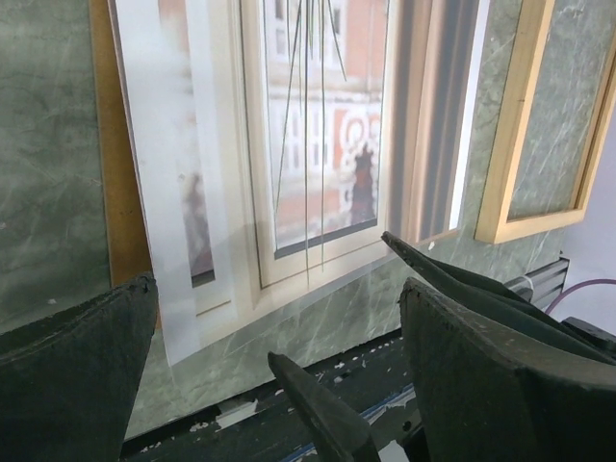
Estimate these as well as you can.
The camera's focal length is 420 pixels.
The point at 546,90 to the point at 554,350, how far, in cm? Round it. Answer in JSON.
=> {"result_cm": 47}
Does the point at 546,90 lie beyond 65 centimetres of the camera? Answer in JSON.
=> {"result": false}
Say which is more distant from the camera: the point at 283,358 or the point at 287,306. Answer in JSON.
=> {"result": "point at 287,306"}
